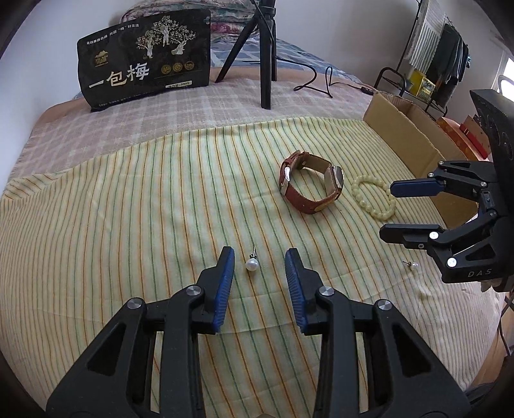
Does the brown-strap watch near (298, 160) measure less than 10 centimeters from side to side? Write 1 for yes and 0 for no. 1
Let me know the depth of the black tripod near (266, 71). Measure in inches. 10.0 inches
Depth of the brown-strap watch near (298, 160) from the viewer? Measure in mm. 184 millimeters
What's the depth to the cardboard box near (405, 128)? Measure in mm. 216 millimeters
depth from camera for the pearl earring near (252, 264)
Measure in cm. 12.7 centimeters
